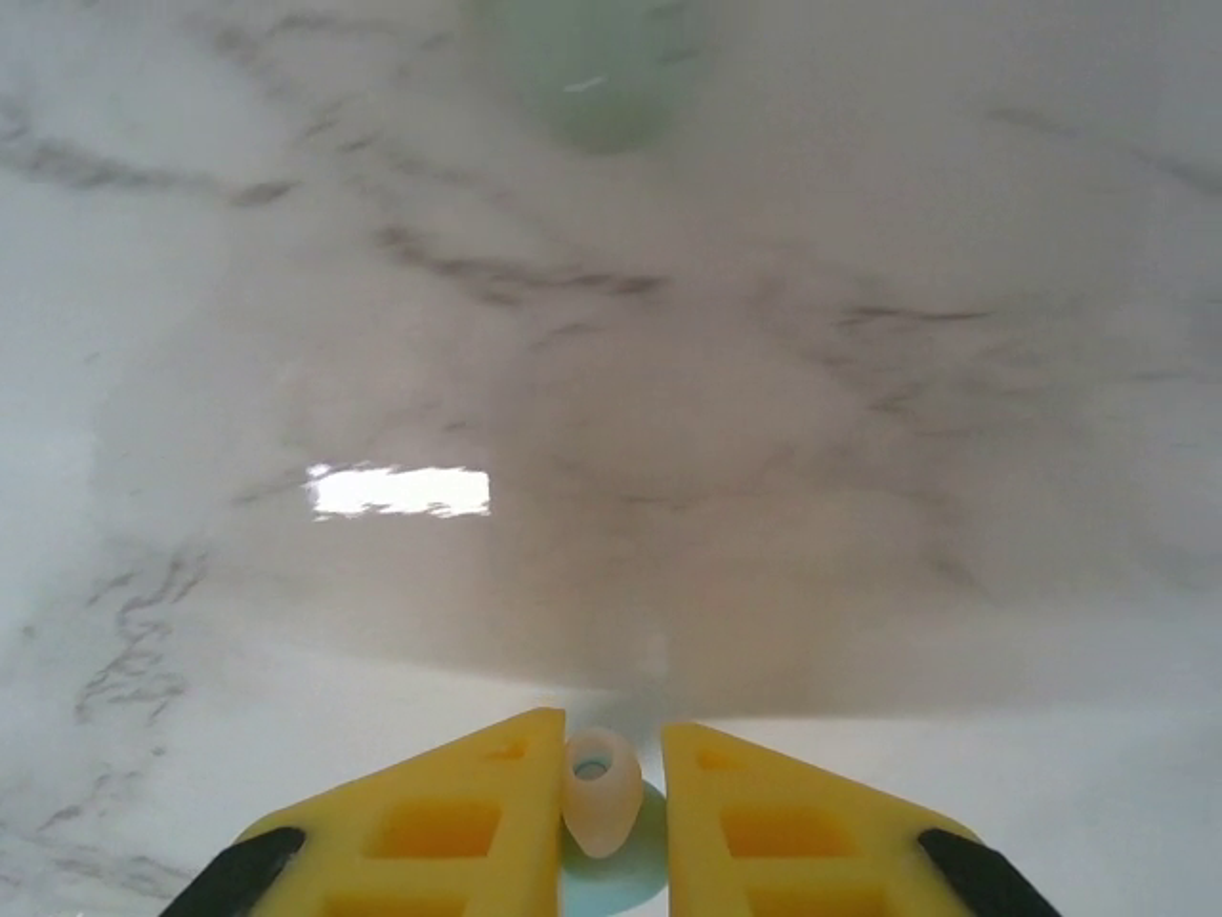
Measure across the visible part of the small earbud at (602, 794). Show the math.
True size ~ 1.5 cm
Opposite edges: (602, 728), (602, 858)
Apparent size = 858 - 728 = 130 px
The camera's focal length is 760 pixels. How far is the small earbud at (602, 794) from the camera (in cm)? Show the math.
Distance from the camera = focal length * true size / apparent size = 760 * 1.5 / 130 = 8.8 cm
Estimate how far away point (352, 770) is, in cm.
11.5
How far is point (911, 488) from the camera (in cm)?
8.4
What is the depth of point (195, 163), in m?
0.08
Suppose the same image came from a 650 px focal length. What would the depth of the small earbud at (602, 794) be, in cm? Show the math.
Distance from the camera = focal length * true size / apparent size = 650 * 1.5 / 130 = 7.5 cm
